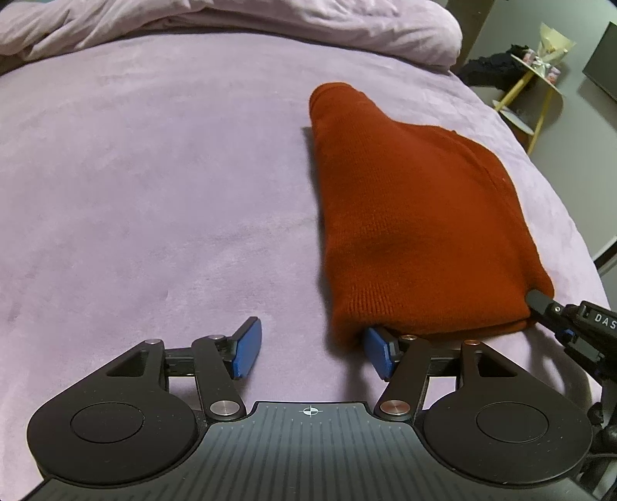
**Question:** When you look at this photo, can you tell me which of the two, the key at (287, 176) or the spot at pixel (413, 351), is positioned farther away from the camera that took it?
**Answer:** No key in view.

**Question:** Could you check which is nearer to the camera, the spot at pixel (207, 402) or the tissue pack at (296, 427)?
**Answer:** Tissue pack not visible.

**Question:** Find the purple bed. Give the pixel, then the depth in mm.
**Answer:** (154, 184), 215mm

**Question:** Is it the spot at pixel (319, 11) or the spot at pixel (145, 359) that's closer to the camera?
**Answer:** spot at pixel (145, 359)

**Question:** Find a rust-red knitted garment. Give the pixel, then the depth in mm.
**Answer:** (416, 216), 165mm

**Question:** Estimate the distance that separates the spot at pixel (450, 260) and the spot at pixel (113, 280). Report lengths in mm. Just the number.
**Answer:** 217

**Question:** Locate a rumpled lilac duvet with one point.
**Answer:** (232, 22)

